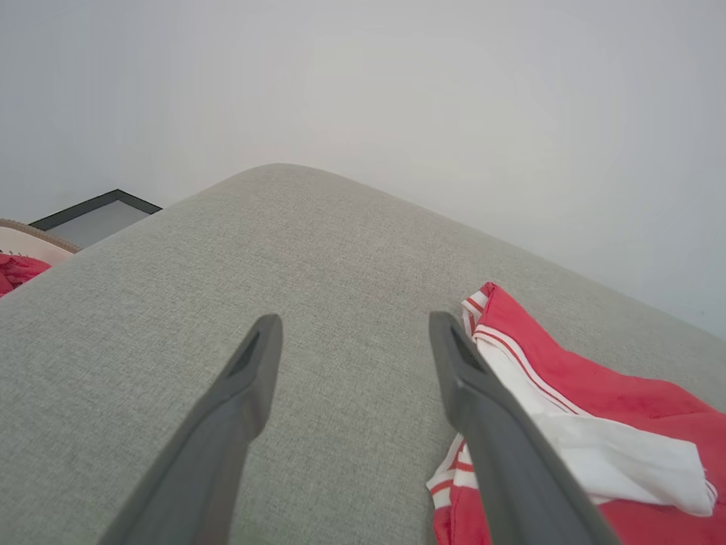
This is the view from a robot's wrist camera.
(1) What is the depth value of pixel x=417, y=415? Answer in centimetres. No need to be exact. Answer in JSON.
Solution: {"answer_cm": 23}
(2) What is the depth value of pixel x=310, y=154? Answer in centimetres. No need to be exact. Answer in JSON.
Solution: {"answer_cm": 76}
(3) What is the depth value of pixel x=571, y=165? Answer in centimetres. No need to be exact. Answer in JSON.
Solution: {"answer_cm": 62}
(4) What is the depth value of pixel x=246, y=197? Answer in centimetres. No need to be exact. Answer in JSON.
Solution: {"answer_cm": 42}
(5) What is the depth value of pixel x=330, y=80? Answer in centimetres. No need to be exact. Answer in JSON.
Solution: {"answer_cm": 68}
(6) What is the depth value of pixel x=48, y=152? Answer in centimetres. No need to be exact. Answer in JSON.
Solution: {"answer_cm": 76}
